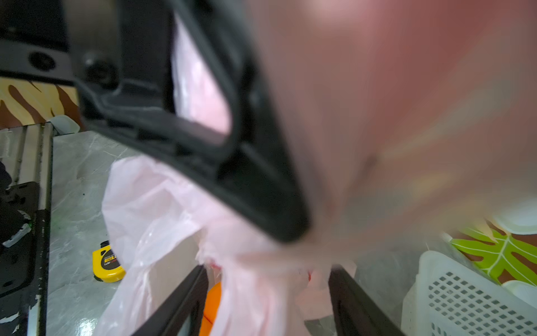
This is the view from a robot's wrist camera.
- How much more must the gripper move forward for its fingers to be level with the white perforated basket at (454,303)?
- 127 mm
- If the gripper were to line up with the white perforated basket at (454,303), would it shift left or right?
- right
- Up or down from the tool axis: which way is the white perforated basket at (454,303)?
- down
